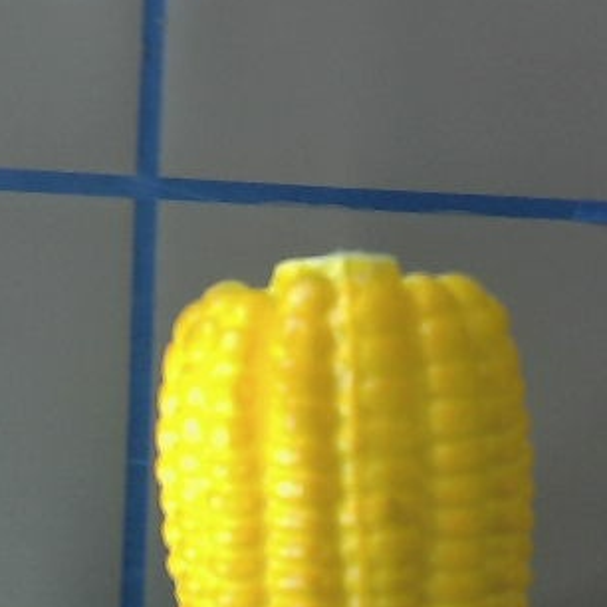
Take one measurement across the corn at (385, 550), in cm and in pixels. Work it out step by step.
Real span ≈ 4.7 cm
Endpoints: (167, 550), (528, 550)
Apparent span = 528 - 167 = 361 px
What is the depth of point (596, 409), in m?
0.413
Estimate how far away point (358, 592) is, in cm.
10.8
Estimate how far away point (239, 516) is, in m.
0.111
